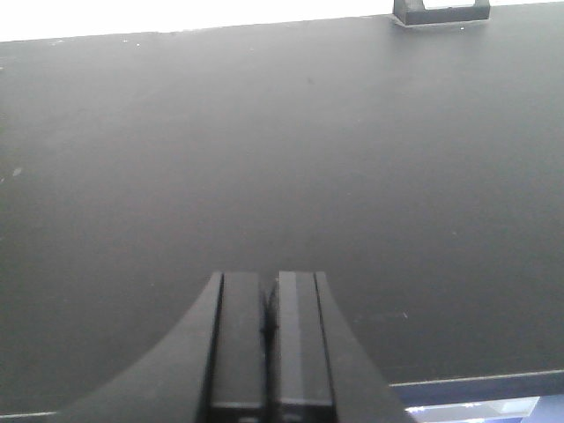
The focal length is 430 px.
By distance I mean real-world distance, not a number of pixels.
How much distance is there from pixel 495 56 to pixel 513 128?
0.219 metres

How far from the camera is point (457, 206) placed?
1.163 feet

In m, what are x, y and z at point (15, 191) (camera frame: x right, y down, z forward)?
(-0.246, -0.001, 0.421)

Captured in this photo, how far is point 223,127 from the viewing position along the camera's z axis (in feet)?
1.610

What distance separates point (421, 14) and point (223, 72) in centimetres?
37.0

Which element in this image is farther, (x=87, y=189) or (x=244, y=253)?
(x=87, y=189)

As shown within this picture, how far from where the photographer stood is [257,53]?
0.693m

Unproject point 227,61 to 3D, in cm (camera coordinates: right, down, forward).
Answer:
(-6.8, -20.2, 67.0)

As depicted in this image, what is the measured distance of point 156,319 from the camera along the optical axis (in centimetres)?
28.7

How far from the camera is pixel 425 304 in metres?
0.280

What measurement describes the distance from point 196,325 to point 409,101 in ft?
1.545

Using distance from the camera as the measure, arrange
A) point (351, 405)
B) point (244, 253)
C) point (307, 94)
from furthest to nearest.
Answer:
1. point (307, 94)
2. point (244, 253)
3. point (351, 405)

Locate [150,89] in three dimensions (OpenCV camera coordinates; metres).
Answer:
(-0.166, -0.141, 0.596)

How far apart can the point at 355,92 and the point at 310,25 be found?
31.2cm

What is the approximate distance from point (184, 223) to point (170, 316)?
0.091m

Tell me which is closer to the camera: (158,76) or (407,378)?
(407,378)

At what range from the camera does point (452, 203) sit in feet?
1.174

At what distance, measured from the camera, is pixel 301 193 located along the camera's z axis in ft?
1.260

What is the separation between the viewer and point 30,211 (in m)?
0.390

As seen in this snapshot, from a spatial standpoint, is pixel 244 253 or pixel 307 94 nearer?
pixel 244 253

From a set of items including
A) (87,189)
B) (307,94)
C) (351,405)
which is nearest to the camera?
(351,405)

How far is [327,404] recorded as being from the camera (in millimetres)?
70

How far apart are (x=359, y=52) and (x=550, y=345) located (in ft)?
1.654
